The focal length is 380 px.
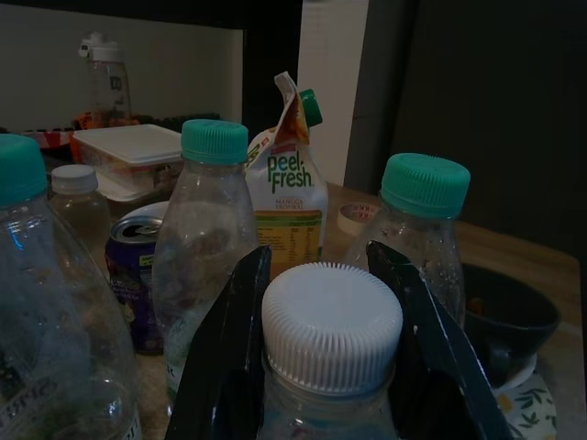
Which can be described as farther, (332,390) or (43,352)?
(43,352)

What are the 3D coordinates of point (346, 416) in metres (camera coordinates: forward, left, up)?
(0.072, -0.010, -0.038)

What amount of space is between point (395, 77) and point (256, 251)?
894 mm

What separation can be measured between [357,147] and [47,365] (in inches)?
31.06

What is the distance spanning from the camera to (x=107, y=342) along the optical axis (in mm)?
142

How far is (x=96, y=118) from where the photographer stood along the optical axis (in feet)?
2.523

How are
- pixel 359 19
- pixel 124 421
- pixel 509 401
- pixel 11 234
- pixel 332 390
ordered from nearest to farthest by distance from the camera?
pixel 332 390 < pixel 11 234 < pixel 124 421 < pixel 509 401 < pixel 359 19

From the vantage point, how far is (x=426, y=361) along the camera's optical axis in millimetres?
63

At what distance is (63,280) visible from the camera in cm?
12.5

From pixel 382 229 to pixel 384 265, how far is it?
0.054 metres

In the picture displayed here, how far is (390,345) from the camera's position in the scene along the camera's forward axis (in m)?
0.068

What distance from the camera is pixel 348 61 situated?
77.7cm

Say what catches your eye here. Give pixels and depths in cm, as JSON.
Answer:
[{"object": "dark blue drink can", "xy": [132, 283], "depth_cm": 26.0}]

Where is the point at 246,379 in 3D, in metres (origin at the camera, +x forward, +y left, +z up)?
(0.062, 0.008, -0.027)

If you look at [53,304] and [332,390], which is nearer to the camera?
[332,390]

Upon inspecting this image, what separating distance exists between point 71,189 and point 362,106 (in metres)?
0.634

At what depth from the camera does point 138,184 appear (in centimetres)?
53.1

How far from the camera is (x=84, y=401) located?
5.48 inches
